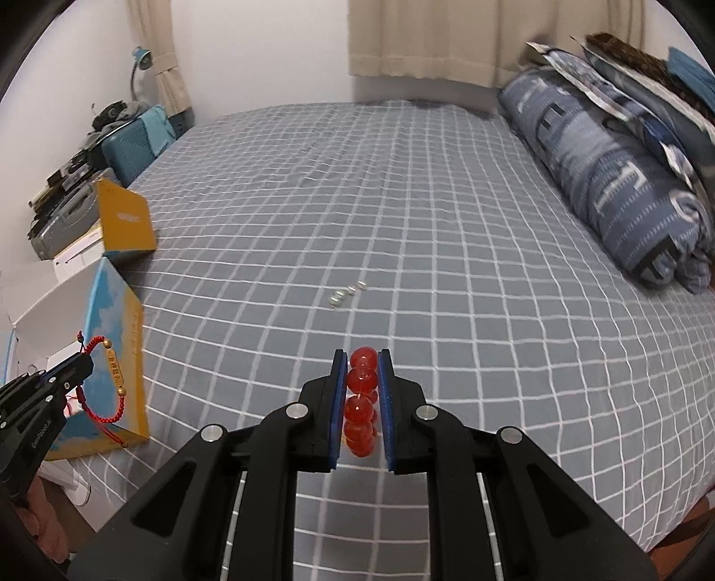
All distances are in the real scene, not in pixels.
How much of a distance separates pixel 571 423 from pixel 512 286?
211 millimetres

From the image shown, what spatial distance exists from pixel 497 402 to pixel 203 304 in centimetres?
40.5

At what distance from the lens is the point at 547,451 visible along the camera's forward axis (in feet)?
0.683

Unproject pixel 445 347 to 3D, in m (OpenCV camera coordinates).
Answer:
(0.092, 0.064, 0.303)

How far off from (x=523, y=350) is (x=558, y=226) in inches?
13.95

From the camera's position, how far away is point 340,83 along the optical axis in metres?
0.878

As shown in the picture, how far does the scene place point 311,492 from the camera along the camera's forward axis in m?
0.203

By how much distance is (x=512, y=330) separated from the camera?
12.17 inches

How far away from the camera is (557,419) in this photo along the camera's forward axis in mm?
228

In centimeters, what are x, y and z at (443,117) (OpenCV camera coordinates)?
(27.9, -61.9, 81.0)

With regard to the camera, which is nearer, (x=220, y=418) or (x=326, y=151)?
(x=220, y=418)

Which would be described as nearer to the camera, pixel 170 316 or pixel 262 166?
pixel 170 316

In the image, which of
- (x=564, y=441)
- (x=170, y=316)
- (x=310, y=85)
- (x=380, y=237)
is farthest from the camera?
(x=310, y=85)

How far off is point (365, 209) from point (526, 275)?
31.1 centimetres

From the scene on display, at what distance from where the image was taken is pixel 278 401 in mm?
265

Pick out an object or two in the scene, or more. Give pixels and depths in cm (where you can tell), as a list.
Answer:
- grey checked bedspread (425,201): 52.7 cm
- red bead bracelet (362,380)

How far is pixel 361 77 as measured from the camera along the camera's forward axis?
849 millimetres

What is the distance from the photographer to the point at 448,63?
2.192 feet
